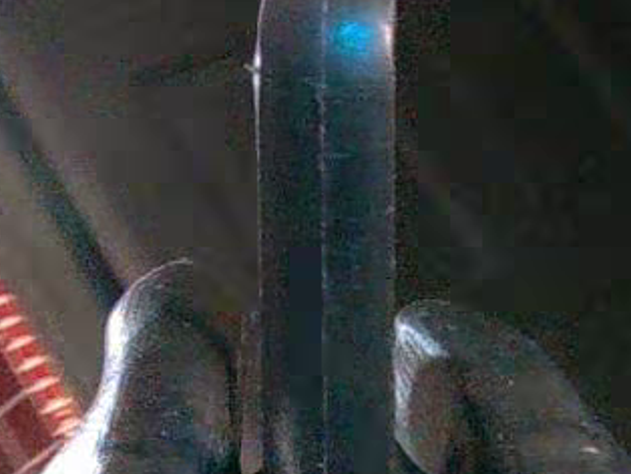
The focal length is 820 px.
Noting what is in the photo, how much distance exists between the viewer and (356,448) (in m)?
0.063

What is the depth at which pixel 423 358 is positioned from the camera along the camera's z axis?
7.5 cm

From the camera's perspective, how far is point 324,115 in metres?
0.066

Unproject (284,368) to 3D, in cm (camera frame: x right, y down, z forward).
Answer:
(-0.3, 1.1, 6.5)

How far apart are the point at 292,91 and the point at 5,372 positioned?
1.726ft

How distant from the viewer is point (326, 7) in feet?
0.224

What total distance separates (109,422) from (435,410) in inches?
1.09

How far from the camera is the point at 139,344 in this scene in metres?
0.072

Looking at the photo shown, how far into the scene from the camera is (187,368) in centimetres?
6.9

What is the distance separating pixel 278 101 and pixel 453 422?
0.030 meters

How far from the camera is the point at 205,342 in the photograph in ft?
0.243

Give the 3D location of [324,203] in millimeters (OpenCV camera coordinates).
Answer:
(1, -3, 65)

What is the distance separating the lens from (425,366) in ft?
0.245

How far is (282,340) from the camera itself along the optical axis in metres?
0.065

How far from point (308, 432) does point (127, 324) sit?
24 mm

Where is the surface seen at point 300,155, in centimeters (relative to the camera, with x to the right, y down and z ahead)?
(-0.1, -0.6, 6.6)
